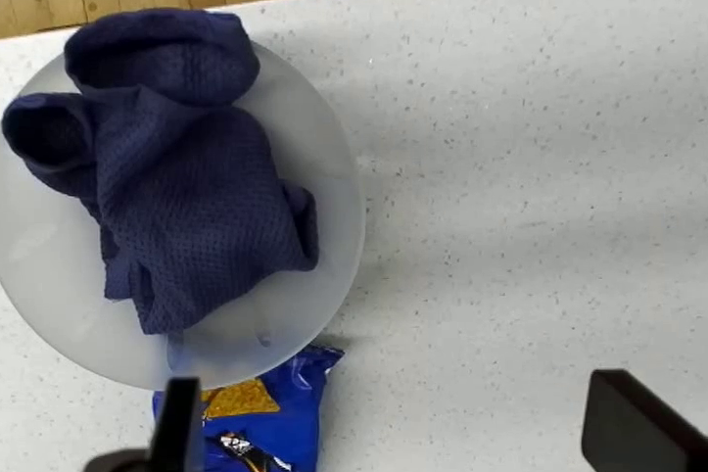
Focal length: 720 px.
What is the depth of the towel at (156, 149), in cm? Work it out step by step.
True size ≈ 16.7 cm
Edge pixels: (95, 22), (229, 301)
Size in pixels = √((229 − 95)² + (301 − 22)²) = 310 px
Depth = focal length × true size ÷ size in pixels = 720 × 16.7 ÷ 310 = 38.8 cm
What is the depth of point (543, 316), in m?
0.508
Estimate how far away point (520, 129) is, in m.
0.450
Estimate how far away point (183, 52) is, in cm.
35.3
